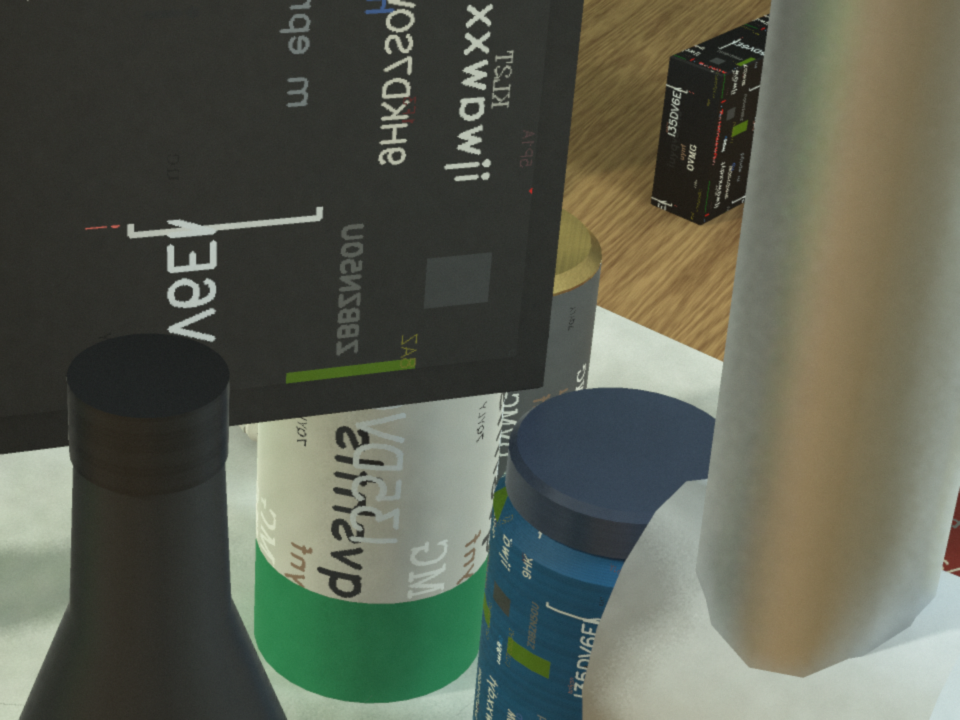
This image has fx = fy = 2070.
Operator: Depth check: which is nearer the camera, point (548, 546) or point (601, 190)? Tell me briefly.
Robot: Of point (548, 546) and point (601, 190), nearest the camera position is point (548, 546).
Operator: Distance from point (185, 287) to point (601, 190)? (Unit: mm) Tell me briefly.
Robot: Going straight from point (601, 190) to point (185, 287) covers 506 millimetres.
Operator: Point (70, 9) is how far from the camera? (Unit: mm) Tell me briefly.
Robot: The range from the camera to point (70, 9) is 459 millimetres.
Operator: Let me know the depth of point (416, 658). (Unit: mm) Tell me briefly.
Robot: Point (416, 658) is at a depth of 653 millimetres.
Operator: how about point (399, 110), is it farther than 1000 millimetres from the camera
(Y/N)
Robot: N.
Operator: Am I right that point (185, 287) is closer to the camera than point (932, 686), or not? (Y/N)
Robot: N.
